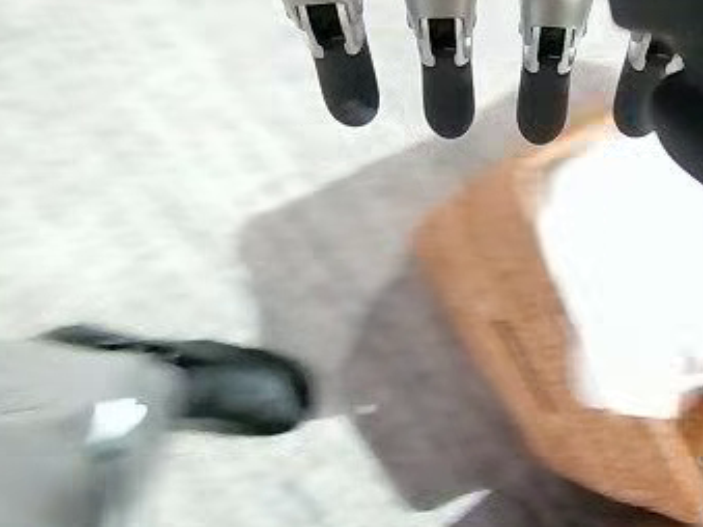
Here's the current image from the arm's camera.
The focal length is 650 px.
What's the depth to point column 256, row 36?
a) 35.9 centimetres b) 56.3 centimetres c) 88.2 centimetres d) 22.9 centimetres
b) 56.3 centimetres
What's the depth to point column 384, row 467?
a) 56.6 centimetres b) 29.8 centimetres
a) 56.6 centimetres
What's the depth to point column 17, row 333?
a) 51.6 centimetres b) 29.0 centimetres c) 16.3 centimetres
a) 51.6 centimetres
